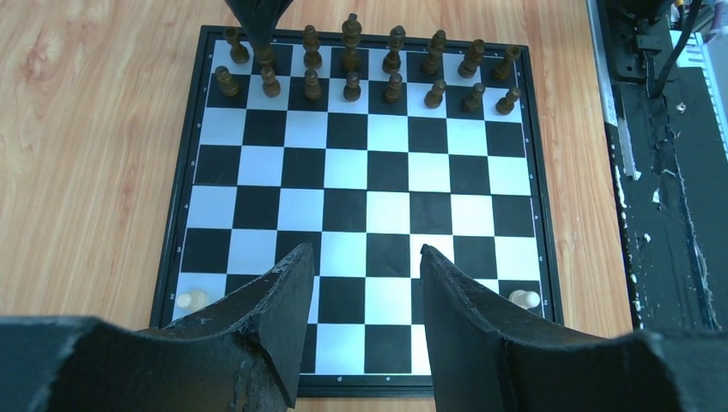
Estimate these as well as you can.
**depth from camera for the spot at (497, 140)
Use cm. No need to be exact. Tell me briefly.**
33 cm.

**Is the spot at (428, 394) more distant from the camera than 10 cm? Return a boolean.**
True

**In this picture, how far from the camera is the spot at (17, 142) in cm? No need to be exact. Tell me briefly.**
32 cm from the camera.

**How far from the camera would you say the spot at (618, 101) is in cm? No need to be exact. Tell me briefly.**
38 cm or so.

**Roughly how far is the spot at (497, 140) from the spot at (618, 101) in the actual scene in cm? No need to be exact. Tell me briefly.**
Looks like 16 cm.

